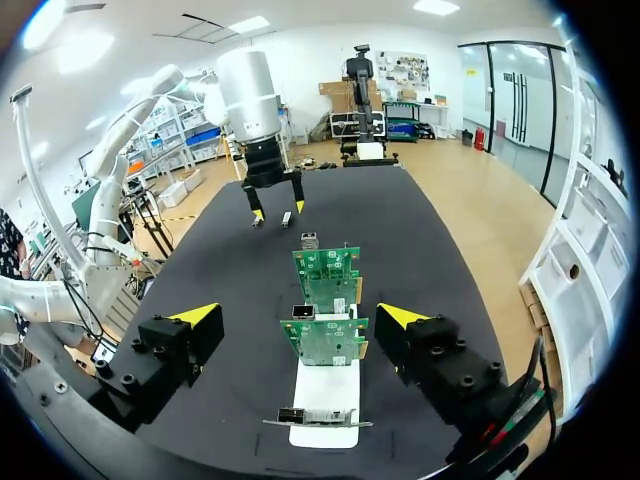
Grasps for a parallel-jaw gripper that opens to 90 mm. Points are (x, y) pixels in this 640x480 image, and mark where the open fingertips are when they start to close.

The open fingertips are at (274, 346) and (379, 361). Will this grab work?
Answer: No

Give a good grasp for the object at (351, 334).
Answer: [[276, 330], [376, 331]]

